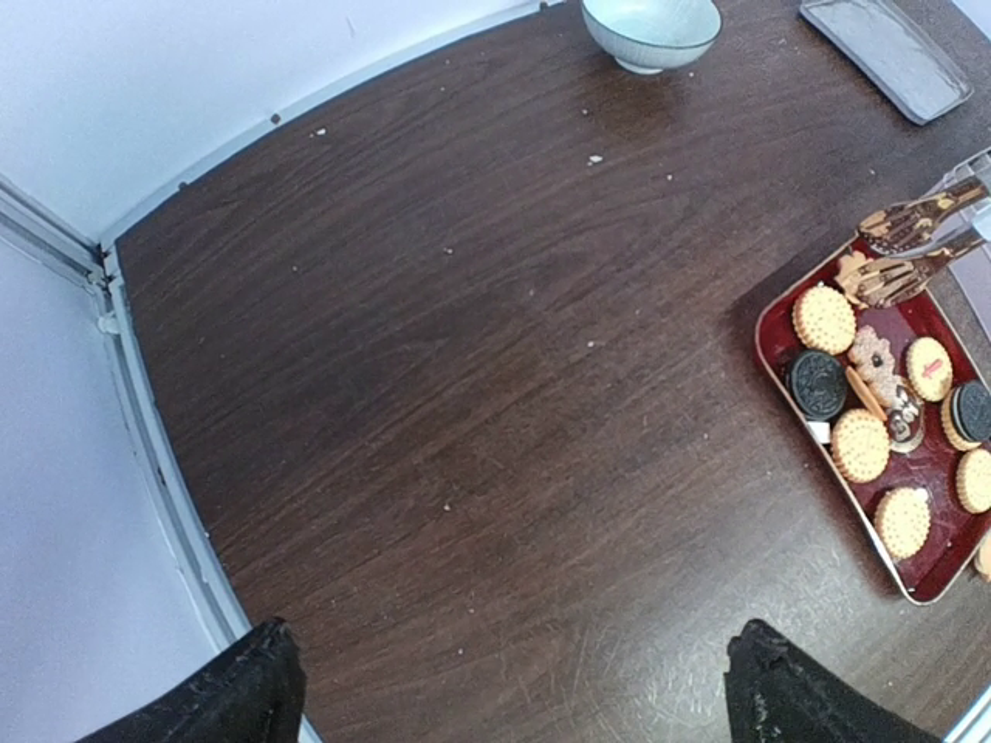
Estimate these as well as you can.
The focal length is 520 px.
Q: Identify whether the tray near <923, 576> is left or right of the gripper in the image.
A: The answer is right.
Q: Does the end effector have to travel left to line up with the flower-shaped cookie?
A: no
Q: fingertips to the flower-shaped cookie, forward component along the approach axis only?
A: 222 millimetres forward.
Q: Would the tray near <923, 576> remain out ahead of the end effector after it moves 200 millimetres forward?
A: no
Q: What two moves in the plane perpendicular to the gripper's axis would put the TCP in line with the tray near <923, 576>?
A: It's 292 millimetres right and 148 millimetres down in the gripper's frame.
